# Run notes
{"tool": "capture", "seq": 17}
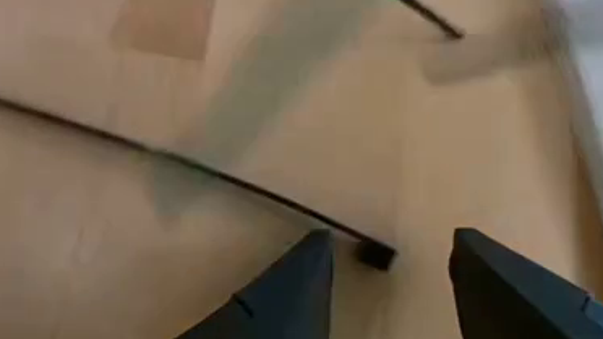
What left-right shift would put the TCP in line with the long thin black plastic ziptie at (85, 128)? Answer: left by 6.9 cm
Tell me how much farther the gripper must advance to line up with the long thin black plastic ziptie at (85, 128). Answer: 0.8 cm
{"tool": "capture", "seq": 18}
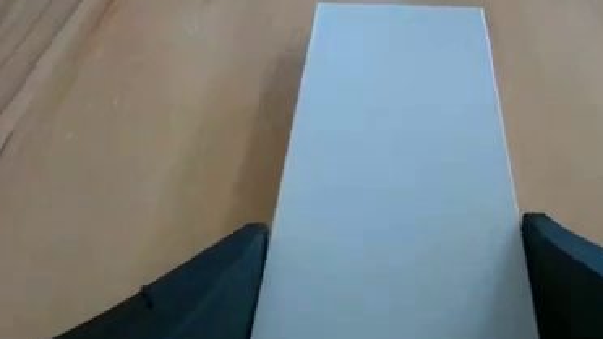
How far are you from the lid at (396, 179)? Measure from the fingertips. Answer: 1.5 cm
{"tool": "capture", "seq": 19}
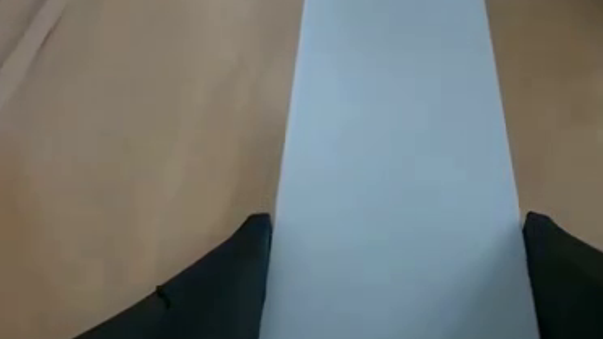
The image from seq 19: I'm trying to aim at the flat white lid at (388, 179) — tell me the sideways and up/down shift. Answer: left by 0.5 cm, up by 1.5 cm
